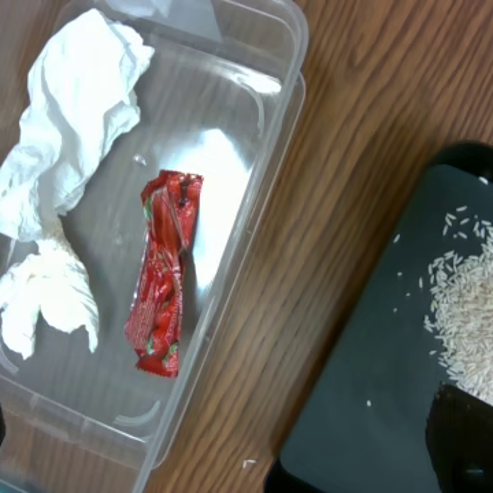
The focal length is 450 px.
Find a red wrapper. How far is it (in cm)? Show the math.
Pixel: (171, 192)
Edges: (148, 371), (173, 172)
Size in pixels = √((173 - 148)² + (371 - 172)²) = 201 px
Physical size ≈ 13.5 cm
Depth = focal length · physical size / size in pixels = 450 · 13.5 / 201 = 30.2 cm
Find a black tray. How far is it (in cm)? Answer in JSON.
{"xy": [355, 449], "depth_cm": 32.0}
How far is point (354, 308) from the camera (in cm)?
31.2
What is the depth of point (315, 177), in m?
0.311
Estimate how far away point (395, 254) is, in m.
0.303
